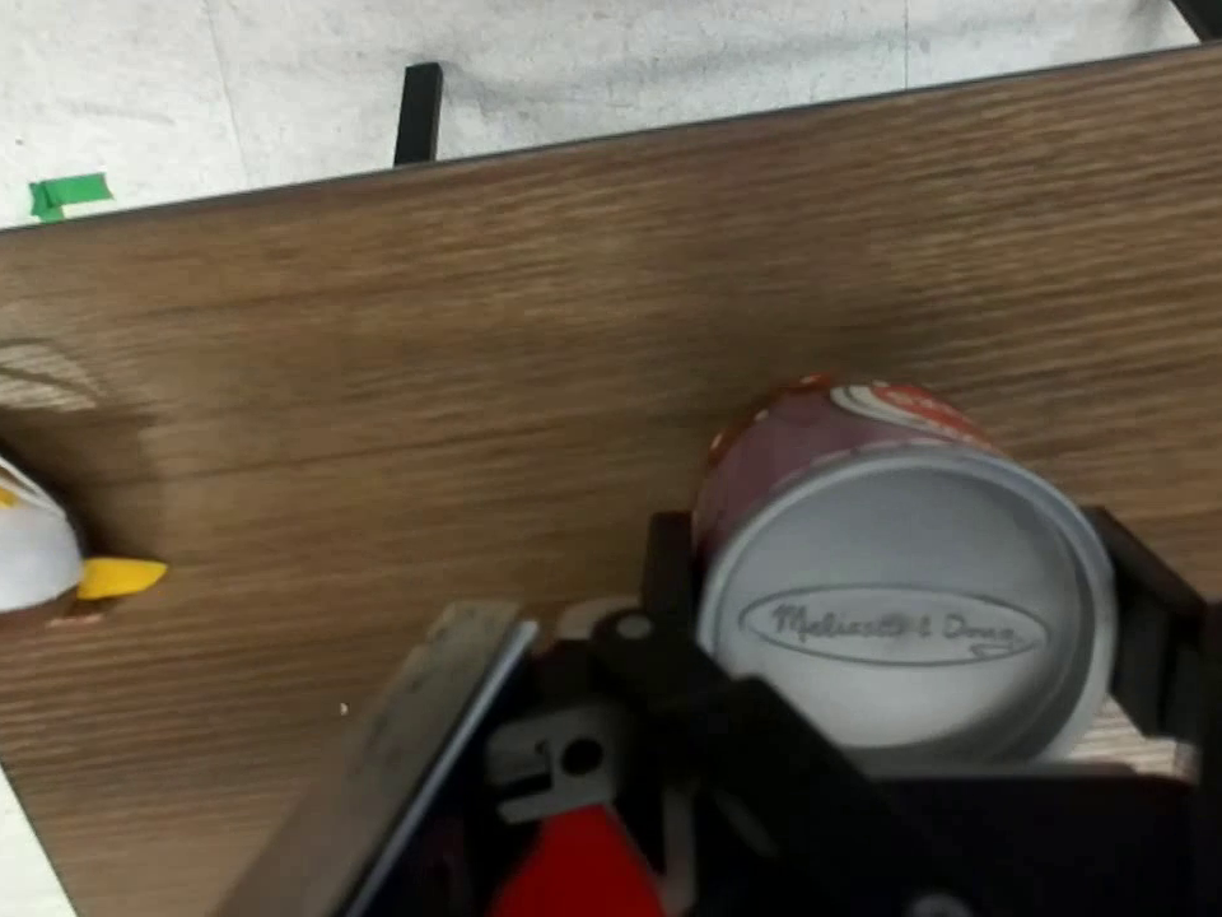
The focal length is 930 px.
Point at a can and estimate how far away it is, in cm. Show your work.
Location: (901, 599)
Edges: (717, 452), (1093, 716)
Size in the image = √((1093 - 717)² + (716 - 452)²) = 459 px
Real size ≈ 7.3 cm
Distance = focal length × real size / size in the image = 930 × 7.3 / 459 = 14.8 cm
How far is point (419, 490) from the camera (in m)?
0.229
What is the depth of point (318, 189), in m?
0.204
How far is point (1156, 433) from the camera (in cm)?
22.9
